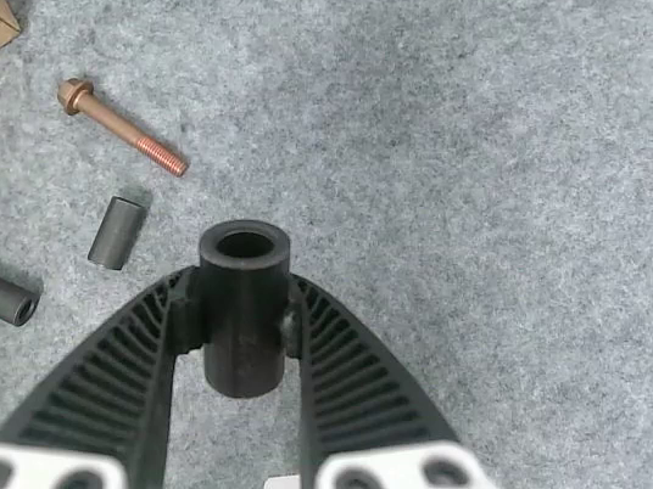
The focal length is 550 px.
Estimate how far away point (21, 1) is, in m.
0.303
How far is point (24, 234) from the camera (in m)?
0.290
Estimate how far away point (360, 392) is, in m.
0.093
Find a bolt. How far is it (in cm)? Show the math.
Location: (74, 94)
Edge pixels: (62, 84), (160, 166)
Size in the image = sqrt((160 - 62)^2 + (166 - 84)^2) = 128 px
Real size: about 6.4 cm
Distance from the camera = focal length * real size / size in the image = 550 * 6.4 / 128 = 27.5 cm
